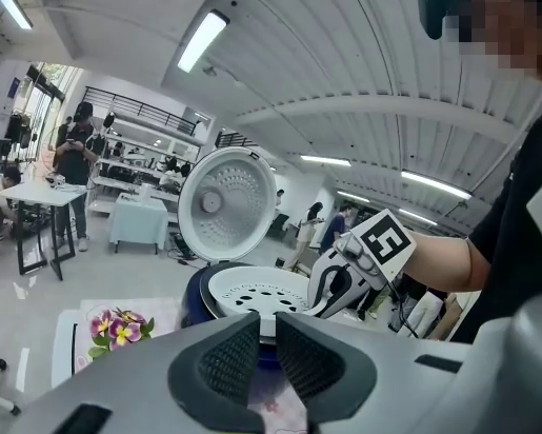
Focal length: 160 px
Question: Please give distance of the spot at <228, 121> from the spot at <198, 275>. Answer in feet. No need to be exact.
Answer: approx. 13 feet

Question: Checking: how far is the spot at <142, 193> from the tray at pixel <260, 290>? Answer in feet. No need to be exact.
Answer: approx. 7 feet

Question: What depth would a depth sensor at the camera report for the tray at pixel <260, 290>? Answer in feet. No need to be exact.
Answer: approx. 1 foot

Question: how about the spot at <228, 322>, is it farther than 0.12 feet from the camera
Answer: yes

